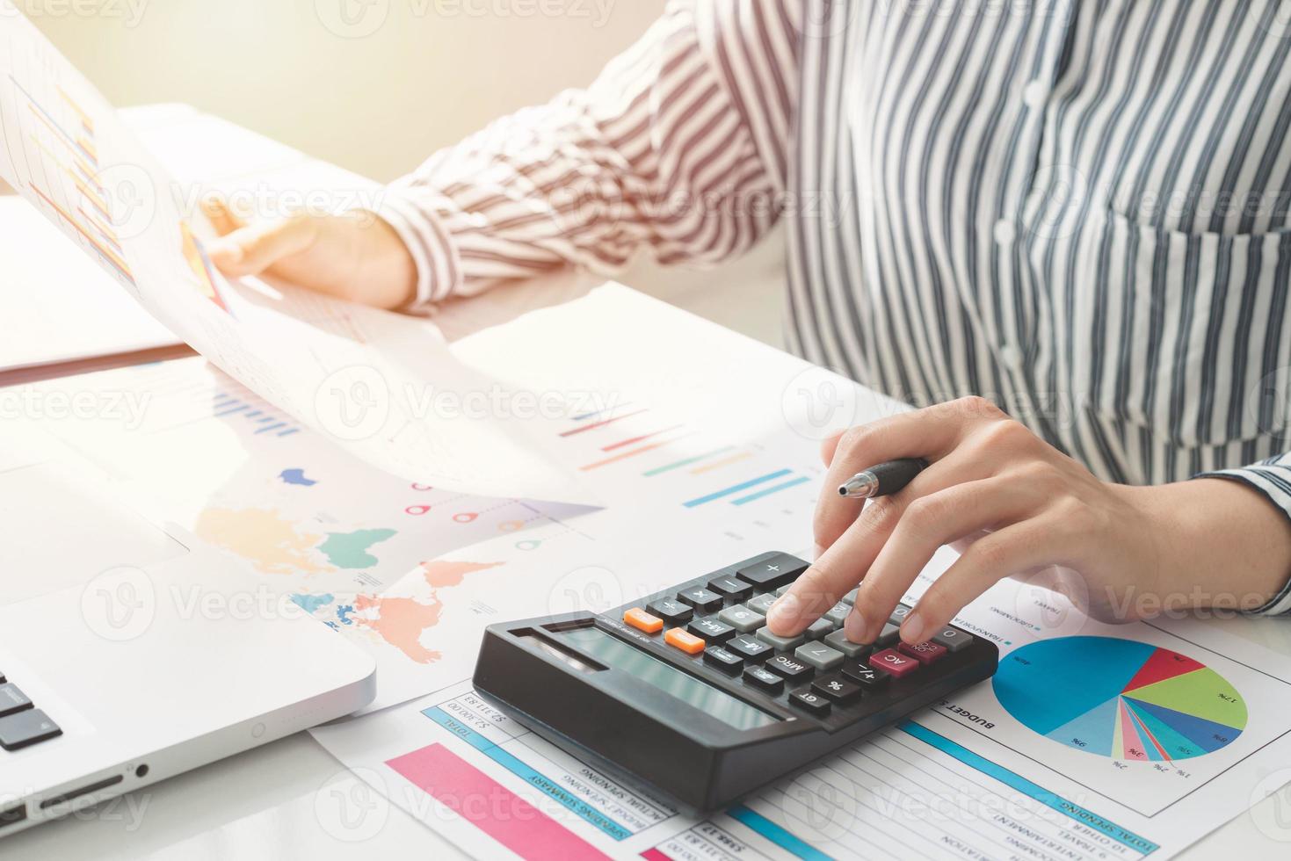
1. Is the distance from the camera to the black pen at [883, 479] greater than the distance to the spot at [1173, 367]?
nope
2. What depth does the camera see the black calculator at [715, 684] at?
I'd estimate 0.518 m.
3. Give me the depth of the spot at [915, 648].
I'd say 0.545 m.
